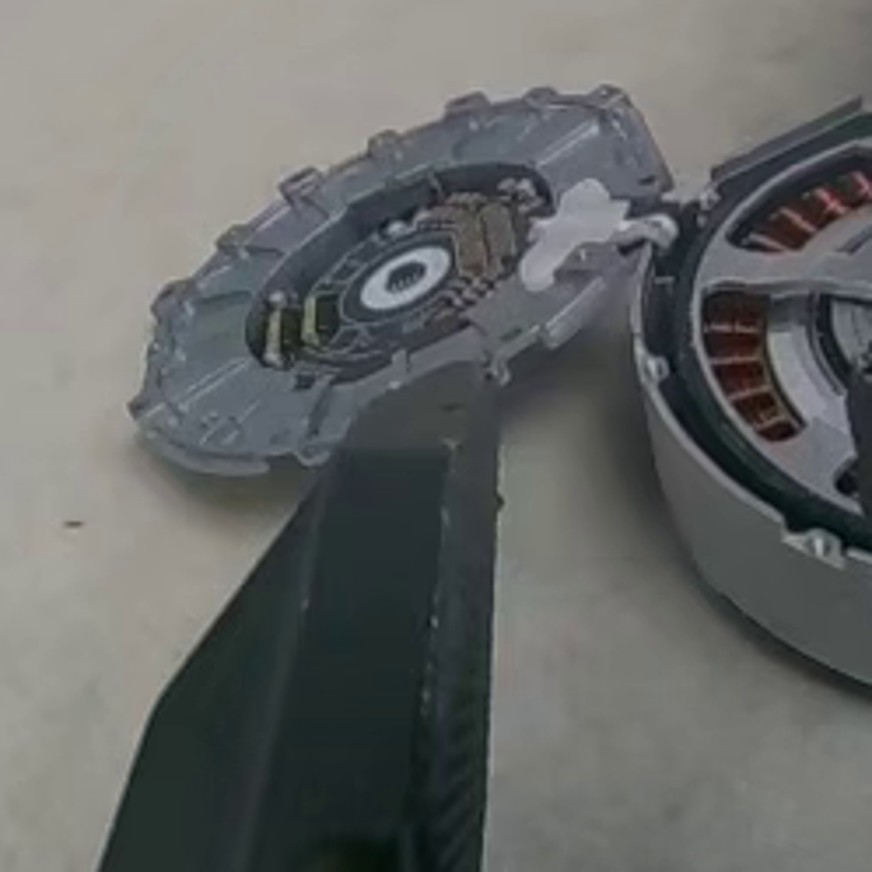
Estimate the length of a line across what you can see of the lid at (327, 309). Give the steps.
Real size ≈ 9.1 cm
Endpoints: (134, 402), (656, 153)
Apparent size = √((656 − 134)² + (402 − 153)²) = 578 px
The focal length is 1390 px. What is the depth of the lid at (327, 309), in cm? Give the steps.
Distance from the camera = focal length × real size ÷ apparent size = 1390 × 9.1 ÷ 578 = 21.9 cm
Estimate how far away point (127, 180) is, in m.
0.283
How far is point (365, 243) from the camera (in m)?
0.235
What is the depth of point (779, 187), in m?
0.200
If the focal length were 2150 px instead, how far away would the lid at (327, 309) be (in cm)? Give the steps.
Distance from the camera = focal length × real size ÷ apparent size = 2150 × 9.1 ÷ 578 = 33.8 cm
